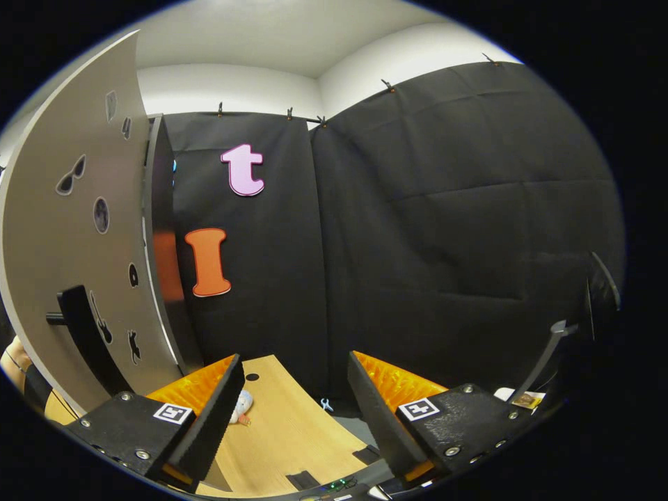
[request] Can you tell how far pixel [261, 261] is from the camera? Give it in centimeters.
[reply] Close to 36.1 cm.
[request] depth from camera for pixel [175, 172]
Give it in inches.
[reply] Depth: 10.4 in.
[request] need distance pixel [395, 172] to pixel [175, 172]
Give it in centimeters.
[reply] That's roughly 34.0 cm.
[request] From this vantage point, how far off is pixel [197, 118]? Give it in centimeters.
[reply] I'd say 27.3 cm.
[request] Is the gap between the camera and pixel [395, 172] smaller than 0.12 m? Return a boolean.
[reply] false
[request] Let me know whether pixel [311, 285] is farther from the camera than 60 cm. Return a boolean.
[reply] false
